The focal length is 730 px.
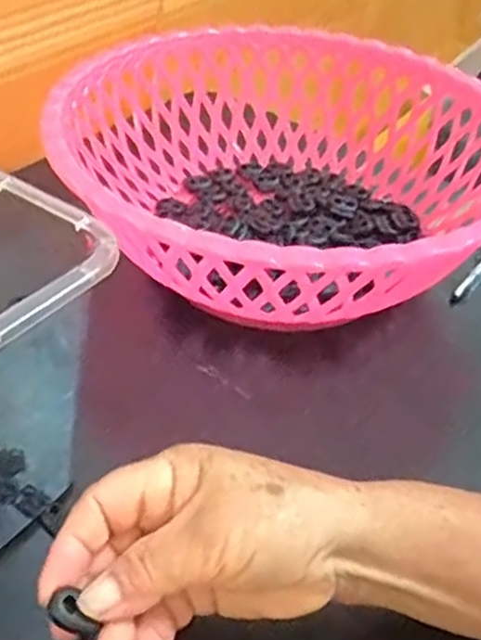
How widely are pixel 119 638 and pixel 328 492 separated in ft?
0.303

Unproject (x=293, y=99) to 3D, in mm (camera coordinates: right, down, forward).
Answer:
(42, -172, 581)

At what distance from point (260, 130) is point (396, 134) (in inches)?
4.18

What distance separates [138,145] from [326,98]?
0.152 meters

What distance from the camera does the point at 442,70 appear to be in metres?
0.523

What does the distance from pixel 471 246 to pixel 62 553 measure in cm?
24.5

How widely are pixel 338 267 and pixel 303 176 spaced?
22.4cm

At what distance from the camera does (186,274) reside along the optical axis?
0.402m

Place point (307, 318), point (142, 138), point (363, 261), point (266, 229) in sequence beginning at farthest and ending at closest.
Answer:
point (142, 138) → point (266, 229) → point (307, 318) → point (363, 261)

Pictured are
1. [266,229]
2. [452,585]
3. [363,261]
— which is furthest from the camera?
[266,229]

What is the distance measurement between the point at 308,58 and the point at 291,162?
3.14 inches

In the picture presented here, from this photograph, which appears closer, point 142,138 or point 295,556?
point 295,556

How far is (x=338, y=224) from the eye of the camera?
51.4cm

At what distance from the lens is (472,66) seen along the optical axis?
1138mm

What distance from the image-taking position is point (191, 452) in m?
0.281

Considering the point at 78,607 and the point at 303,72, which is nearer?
the point at 78,607

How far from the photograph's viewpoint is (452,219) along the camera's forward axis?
0.499 metres

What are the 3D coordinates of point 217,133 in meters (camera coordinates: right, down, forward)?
(-0.018, -0.146, 0.579)

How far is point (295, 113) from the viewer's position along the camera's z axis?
22.99 inches

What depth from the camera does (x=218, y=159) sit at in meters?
0.579

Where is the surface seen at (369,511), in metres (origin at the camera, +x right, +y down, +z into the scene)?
(0.048, 0.072, 0.272)

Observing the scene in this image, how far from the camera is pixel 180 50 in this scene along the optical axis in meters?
0.552
